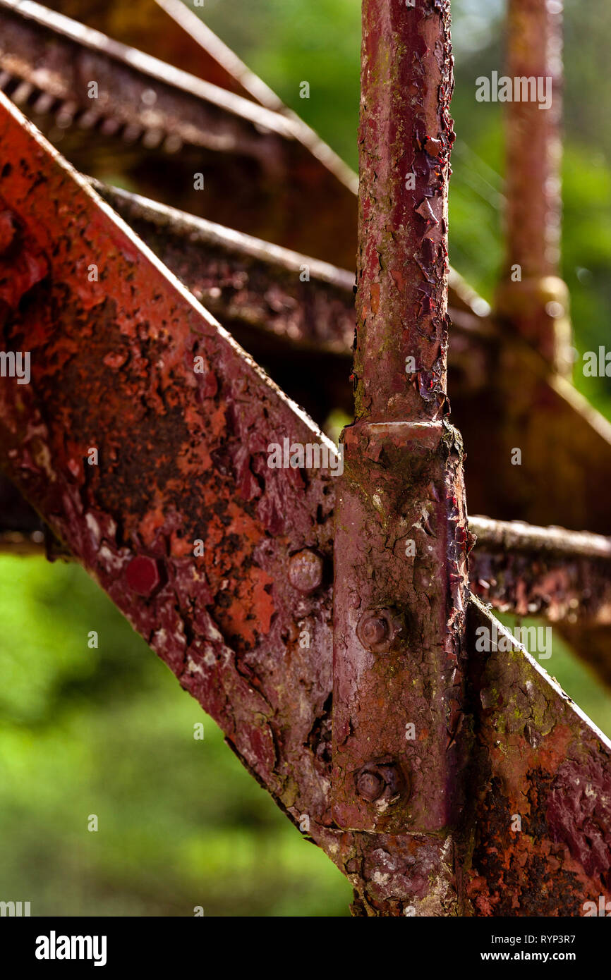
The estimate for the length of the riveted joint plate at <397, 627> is 23.0 cm.
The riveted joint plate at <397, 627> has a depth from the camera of 80.1 cm.
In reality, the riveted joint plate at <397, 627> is 7.2 cm wide.
